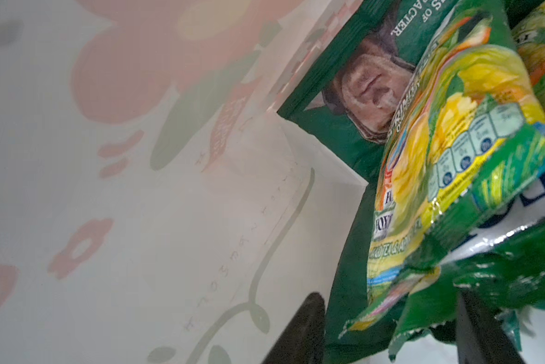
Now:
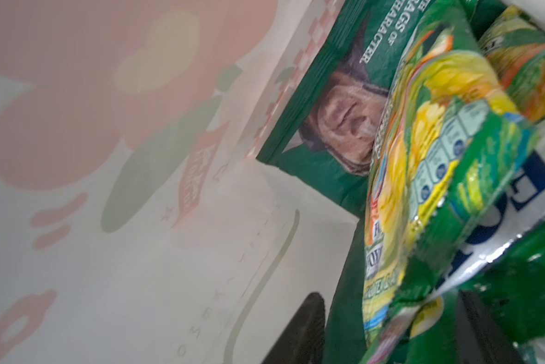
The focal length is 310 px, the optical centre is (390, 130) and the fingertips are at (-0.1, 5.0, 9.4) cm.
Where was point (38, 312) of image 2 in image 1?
[99, 235]
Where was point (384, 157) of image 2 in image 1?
[404, 132]
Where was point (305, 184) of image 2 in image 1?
[322, 144]
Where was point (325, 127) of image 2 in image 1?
[348, 93]
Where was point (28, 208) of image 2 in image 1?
[97, 139]
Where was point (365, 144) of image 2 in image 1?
[384, 114]
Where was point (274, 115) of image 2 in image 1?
[298, 73]
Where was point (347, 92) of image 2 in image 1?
[375, 62]
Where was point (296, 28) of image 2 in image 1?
out of view
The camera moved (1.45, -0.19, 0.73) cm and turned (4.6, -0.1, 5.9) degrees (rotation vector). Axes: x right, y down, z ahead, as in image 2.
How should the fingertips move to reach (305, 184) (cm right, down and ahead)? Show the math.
In image 1: (322, 144)
Lens distortion: small
With the camera's turn undone = (322, 144) rotated by (-4.6, 0.1, -5.9) degrees = (325, 176)
Parallax in x = 325 - 305 = 20 px
Pixels from centre = 325 - 390 = -65 px
Depth = (focal length · move right - pixels from centre · move ahead) / parallax = (310 · 1.45 - (-65) · 0.73) / 20 = (449.5 - (-47.45)) / 20 = 496.95 / 20 = 24.8 cm
Right of the camera ≈ -6.8 cm
Down from the camera ≈ 4.0 cm
Offset = (right, down, depth) - fingertips = (-6.8, 4.0, 24.8) - (-0.1, 5.0, 9.4) = (-6.7, -1.0, 15.4) cm
Between the fingers? no
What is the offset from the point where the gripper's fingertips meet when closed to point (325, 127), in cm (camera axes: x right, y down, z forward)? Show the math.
In image 1: (348, 93)
Lens distortion: small
With the camera's turn undone = (348, 93) rotated by (-4.6, 0.1, -5.9) degrees = (347, 122)
Parallax in x = 347 - 325 = 22 px
Pixels from centre = 347 - 390 = -43 px
Depth = (focal length · move right - pixels from centre · move ahead) / parallax = (310 · 1.45 - (-43) · 0.73) / 22 = (449.5 - (-31.39)) / 22 = 480.89 / 22 = 21.9 cm
Right of the camera = (x - centre x) · depth / focal length = (325 - 390) · 21.9 / 310 = -4.6 cm
Down from the camera = (y - centre y) · depth / focal length = (127 - 130) · 21.9 / 310 = -0.2 cm
Offset = (right, down, depth) - fingertips = (-4.6, -0.2, 21.9) - (-0.1, 5.0, 9.4) = (-4.5, -5.2, 12.5) cm
Between the fingers? no
